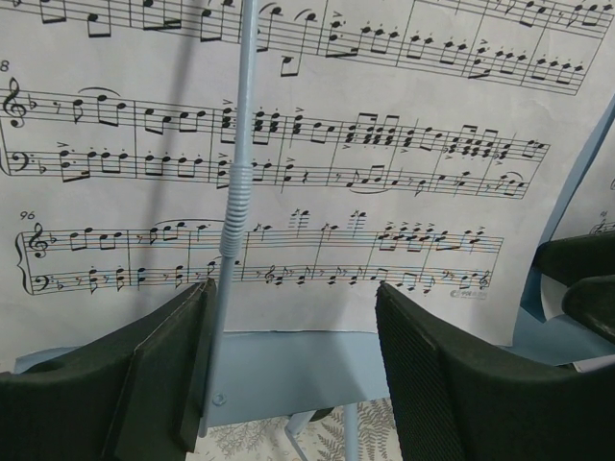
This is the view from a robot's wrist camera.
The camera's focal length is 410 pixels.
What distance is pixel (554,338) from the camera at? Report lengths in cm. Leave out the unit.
19.1
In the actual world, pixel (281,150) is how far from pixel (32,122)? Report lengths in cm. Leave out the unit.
6.7
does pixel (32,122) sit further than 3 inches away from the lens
Yes
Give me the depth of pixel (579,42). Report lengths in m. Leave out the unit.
0.139
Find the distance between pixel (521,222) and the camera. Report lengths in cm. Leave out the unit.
16.9
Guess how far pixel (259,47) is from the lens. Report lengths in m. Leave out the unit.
0.112
